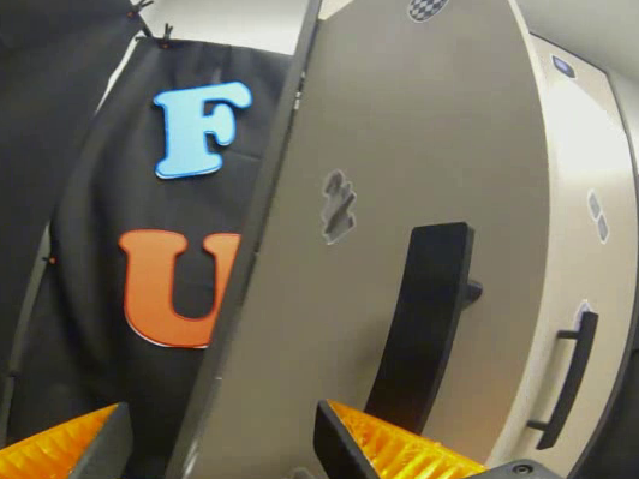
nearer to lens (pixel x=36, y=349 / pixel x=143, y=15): Pixel x=36, y=349.
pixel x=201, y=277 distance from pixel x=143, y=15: 1143mm.
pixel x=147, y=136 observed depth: 948mm.
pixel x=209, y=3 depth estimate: 1956mm.
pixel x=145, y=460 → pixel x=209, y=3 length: 2660mm.
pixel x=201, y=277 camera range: 839mm.
